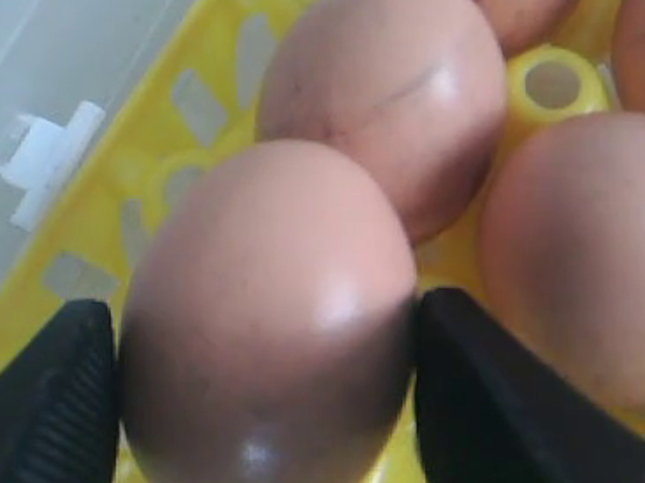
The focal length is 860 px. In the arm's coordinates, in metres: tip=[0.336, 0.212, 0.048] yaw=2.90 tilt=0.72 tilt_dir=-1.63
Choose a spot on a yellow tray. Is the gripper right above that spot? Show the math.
Yellow tray: at (155, 194)
Going straight down, the gripper lands at: (263, 362)
Error right in the image: about -0.023 m
Error up in the image: about 0.032 m
Image right, in the arm's axes = (cos(yaw), sin(yaw)) = (cos(2.90), sin(2.90)) = (-0.971, 0.239)
Image up, in the arm's axes = (-sin(yaw), cos(yaw)) = (-0.239, -0.971)
Move = error right * image right + error up * image up = -0.023 * (-0.971, 0.239) + 0.032 * (-0.239, -0.971) = (0.015, -0.037) m
Goal = tip + move = (0.336, 0.212) + (0.015, -0.037) = (0.351, 0.175) m
Distance to move = sqrt(0.015^2 + (-0.037)^2) = 0.040 m
Lined up (within 0.02 m)? 0.040 >= 0.02, so no
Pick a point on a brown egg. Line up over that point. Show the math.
Brown egg: at (268, 259)
Going straight down, the gripper lands at: (263, 362)
Error right in the image: about 0.002 m
Error up in the image: about 0.011 m
Image right, in the arm's axes = (cos(yaw), sin(yaw)) = (cos(2.90), sin(2.90)) = (-0.971, 0.239)
Image up, in the arm's axes = (-sin(yaw), cos(yaw)) = (-0.239, -0.971)
Move = error right * image right + error up * image up = 0.002 * (-0.971, 0.239) + 0.011 * (-0.239, -0.971) = (-0.005, -0.010) m
Goal = tip + move = (0.336, 0.212) + (-0.005, -0.010) = (0.331, 0.202) m
Distance to move = sqrt((-0.005)^2 + (-0.010)^2) = 0.011 m
Lined up to begin with (within 0.02 m)? 0.011 < 0.02, so yes
